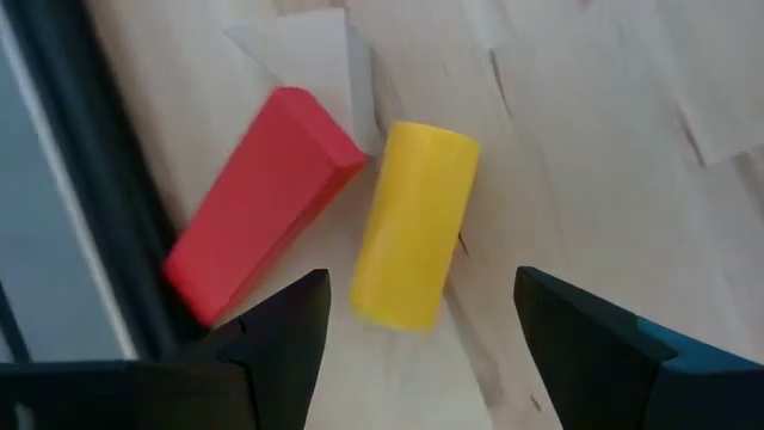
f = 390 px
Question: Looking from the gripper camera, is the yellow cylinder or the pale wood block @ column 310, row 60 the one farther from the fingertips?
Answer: pale wood block

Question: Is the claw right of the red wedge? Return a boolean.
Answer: True

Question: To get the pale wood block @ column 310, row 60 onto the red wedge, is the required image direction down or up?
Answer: down

